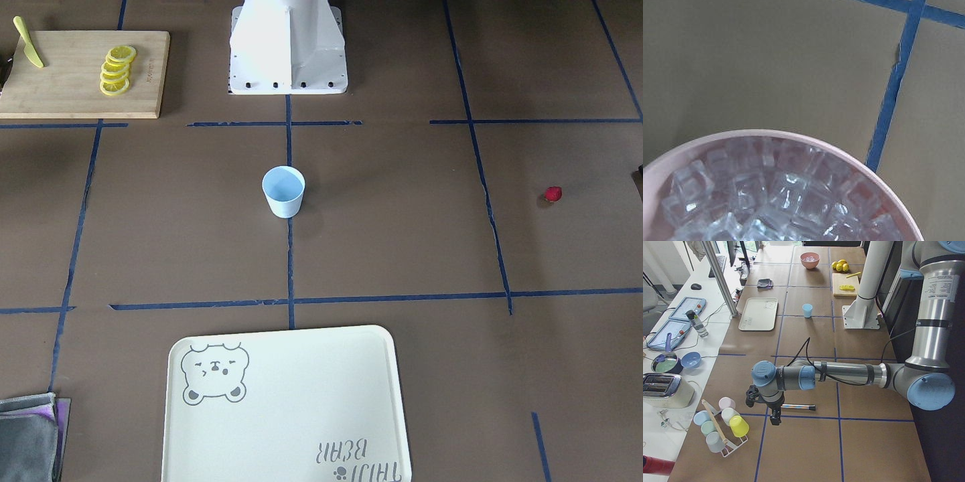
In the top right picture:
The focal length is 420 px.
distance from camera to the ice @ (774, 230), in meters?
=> I'd estimate 0.282 meters.
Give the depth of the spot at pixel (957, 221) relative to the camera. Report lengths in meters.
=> Estimated at 0.331 meters.
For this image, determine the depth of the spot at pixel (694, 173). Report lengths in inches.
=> Somewhere near 11.5 inches.
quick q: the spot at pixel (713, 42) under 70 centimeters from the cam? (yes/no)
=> yes
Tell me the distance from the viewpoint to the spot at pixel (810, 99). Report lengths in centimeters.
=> It's 33.2 centimeters away.
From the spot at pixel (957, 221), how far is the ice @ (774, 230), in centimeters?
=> My estimate is 14.8 centimeters.
